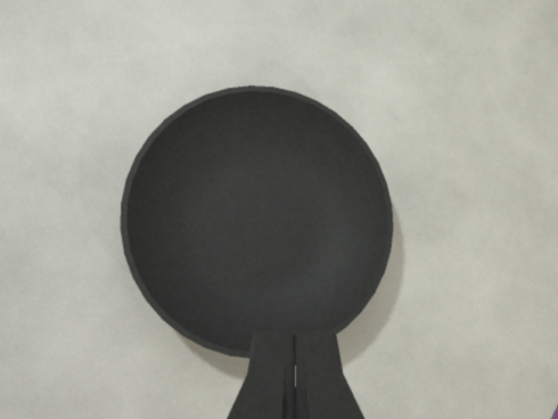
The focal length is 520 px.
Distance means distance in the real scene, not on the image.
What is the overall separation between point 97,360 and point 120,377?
0.55 inches

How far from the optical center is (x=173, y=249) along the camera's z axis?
0.864 feet

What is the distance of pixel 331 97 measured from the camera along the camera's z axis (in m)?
0.301

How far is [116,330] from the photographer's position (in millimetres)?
260

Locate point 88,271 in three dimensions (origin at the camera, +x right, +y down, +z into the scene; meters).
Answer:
(-0.095, 0.031, 0.262)

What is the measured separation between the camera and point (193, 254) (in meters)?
0.268

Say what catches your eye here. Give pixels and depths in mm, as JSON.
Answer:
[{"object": "bowl", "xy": [255, 219], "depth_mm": 277}]

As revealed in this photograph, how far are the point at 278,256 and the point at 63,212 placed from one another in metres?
0.112

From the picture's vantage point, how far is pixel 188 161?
270 millimetres

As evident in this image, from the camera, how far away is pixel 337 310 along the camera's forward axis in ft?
0.859

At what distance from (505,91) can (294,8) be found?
0.144m

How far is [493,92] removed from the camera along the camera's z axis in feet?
1.058

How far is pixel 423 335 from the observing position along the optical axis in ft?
0.948

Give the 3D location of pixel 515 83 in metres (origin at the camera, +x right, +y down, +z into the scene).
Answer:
(0.152, -0.081, 0.327)

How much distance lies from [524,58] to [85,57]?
0.269 m
